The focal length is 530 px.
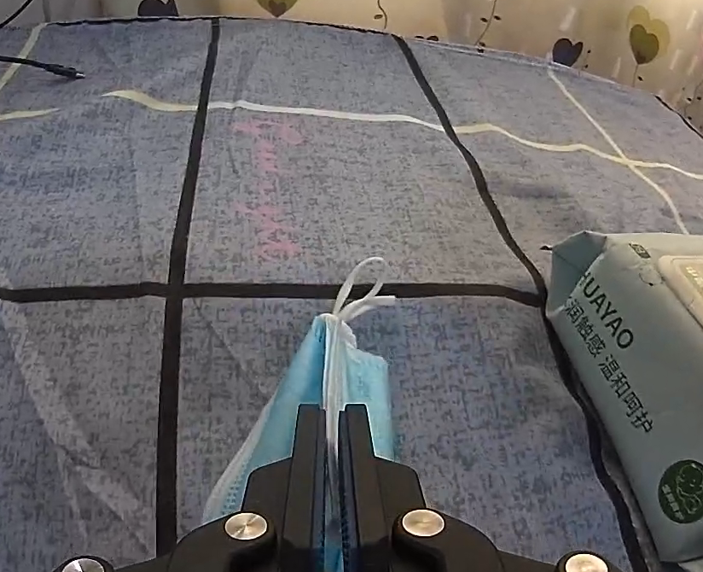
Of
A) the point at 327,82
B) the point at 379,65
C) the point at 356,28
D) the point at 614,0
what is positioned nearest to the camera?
the point at 327,82

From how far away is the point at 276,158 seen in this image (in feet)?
0.92

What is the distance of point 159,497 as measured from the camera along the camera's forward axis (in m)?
0.15

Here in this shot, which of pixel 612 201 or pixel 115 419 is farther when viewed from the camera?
pixel 612 201

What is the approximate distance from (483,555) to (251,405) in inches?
4.68

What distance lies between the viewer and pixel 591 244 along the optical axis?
210 mm

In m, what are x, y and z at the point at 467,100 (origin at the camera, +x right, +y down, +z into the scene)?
(0.086, -0.137, 0.365)

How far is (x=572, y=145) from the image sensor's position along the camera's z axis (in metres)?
0.37

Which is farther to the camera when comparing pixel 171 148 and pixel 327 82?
pixel 327 82

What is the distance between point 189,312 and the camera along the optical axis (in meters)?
0.20

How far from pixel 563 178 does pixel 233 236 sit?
223 millimetres

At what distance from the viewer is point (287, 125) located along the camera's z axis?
303mm

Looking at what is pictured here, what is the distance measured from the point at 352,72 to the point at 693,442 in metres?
0.33

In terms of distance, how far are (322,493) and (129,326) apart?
126 millimetres

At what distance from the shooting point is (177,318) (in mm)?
192

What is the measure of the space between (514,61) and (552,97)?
0.07 m

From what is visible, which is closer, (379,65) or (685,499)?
(685,499)

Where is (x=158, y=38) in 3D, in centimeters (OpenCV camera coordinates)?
(-15.0, -19.5, 36.0)

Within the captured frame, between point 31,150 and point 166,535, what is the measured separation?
0.22 meters

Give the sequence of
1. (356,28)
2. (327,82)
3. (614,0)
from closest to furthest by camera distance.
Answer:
(327,82), (356,28), (614,0)

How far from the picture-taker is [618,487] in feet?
0.58

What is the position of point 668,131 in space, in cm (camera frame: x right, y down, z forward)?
(32.8, -15.8, 45.3)

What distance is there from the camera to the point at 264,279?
0.21m
